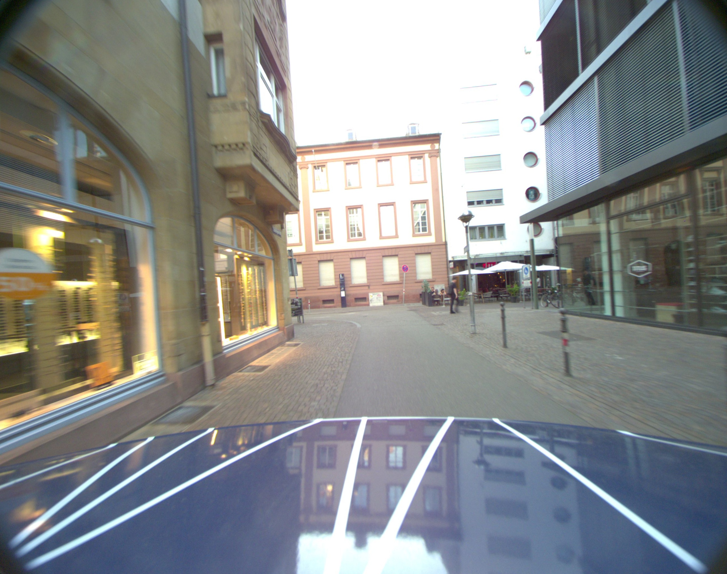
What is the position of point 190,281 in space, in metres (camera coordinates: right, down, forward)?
(-2.75, -0.12, 4.03)

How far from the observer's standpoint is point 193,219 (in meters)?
4.24

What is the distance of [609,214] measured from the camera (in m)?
7.60

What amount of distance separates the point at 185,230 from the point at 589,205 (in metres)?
11.0

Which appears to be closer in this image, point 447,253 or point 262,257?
point 262,257

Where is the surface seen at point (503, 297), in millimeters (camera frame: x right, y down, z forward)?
(9635, 544, 17735)

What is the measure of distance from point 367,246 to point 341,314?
20.9 feet

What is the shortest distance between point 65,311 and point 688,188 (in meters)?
16.0

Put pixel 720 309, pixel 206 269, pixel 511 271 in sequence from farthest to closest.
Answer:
pixel 511 271 > pixel 720 309 > pixel 206 269

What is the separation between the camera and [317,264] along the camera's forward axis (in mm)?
21546

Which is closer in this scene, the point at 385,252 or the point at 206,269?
the point at 206,269

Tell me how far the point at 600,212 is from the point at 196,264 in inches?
450

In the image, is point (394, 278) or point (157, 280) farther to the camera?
point (394, 278)

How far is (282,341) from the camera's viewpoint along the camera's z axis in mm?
7491

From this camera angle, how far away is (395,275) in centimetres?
2145

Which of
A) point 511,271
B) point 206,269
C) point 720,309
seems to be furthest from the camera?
point 511,271

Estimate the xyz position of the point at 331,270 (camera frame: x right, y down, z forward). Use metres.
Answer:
(-2.87, -1.60, 21.70)

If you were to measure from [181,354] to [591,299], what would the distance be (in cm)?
1177

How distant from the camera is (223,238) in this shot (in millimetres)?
7564

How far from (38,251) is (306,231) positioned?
64.0 ft

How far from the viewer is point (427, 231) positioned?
2115cm

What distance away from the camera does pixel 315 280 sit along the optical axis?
21535mm

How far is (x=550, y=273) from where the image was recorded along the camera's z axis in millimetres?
20743
